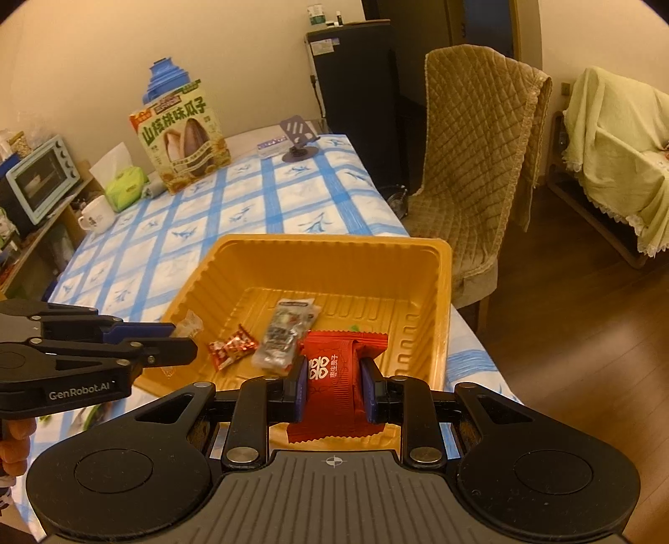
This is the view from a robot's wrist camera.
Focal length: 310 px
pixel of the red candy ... (229, 350)
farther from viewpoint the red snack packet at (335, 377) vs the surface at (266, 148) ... The surface at (266, 148).
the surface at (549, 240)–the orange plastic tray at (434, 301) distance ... 1541 millimetres.
